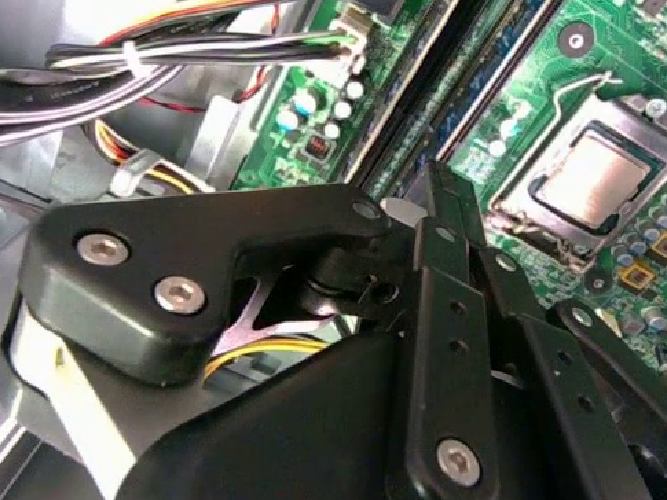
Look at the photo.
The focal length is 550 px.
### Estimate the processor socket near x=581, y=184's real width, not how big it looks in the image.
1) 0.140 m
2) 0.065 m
2) 0.065 m

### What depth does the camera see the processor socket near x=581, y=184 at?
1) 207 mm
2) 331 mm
1) 207 mm

